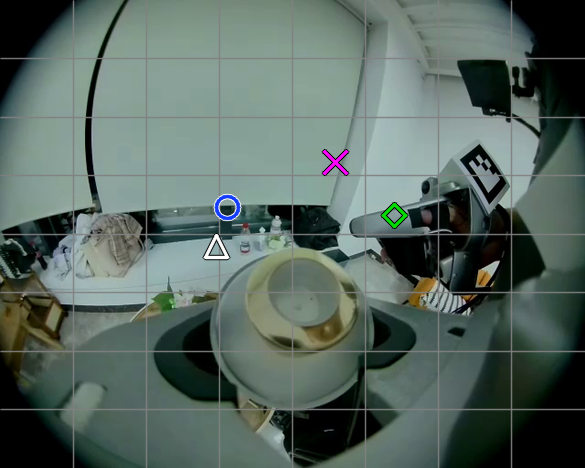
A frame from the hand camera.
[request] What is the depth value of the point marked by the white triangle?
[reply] About 89.2 cm.
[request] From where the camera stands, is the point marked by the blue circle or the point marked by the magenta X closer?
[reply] Going with the point marked by the blue circle.
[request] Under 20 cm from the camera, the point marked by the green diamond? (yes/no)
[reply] yes
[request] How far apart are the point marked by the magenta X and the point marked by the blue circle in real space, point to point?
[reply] Approximately 91.0 cm.
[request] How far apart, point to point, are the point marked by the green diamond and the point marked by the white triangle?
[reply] About 100.2 cm.
